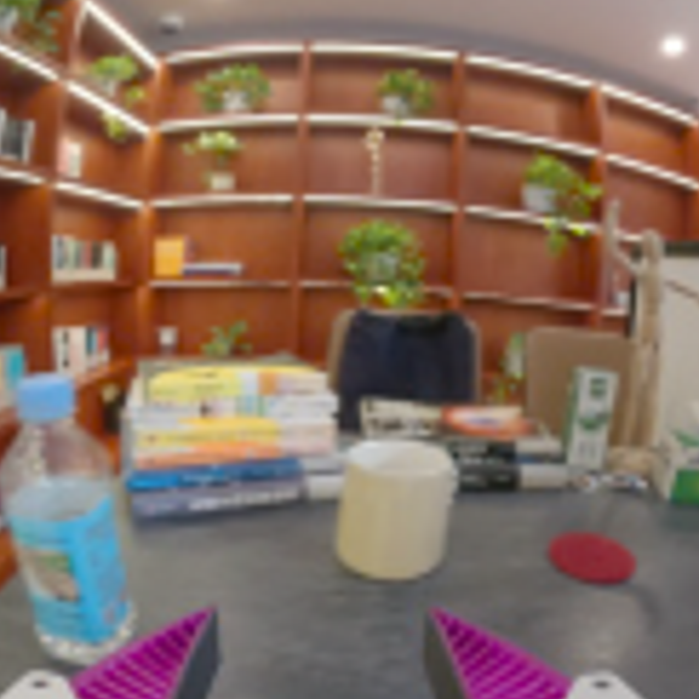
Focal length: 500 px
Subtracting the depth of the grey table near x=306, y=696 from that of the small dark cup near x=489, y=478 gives 0.30 metres.
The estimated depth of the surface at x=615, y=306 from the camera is 2.51 metres.
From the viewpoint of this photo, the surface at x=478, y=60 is 2.27 metres away.
